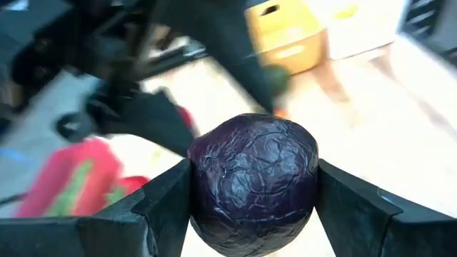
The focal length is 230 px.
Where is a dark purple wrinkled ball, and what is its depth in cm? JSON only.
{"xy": [253, 158], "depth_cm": 8.7}
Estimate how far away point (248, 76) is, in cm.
11.6
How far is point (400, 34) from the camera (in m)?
0.430
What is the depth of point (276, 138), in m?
0.090
